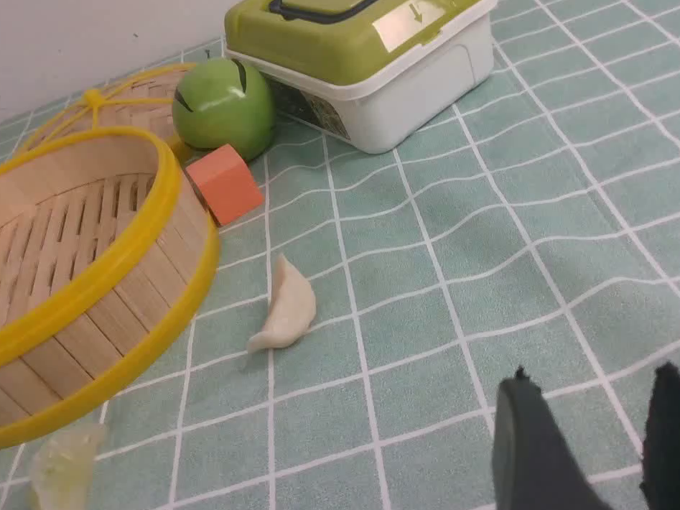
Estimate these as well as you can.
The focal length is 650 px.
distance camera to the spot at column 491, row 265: 12.9 in
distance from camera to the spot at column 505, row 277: 12.5 in
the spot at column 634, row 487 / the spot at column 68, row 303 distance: 10.3 in
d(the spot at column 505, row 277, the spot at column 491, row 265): 0.5 in
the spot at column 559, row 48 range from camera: 18.3 in
